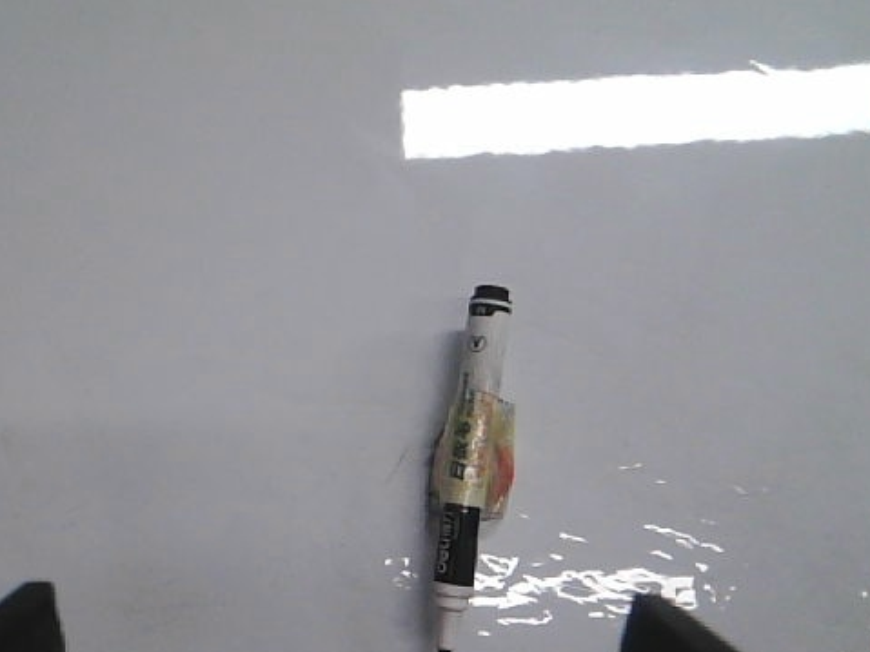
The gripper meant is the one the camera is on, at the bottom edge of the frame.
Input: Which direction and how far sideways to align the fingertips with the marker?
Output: right 0.05 meters
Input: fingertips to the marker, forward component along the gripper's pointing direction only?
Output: 0.19 meters
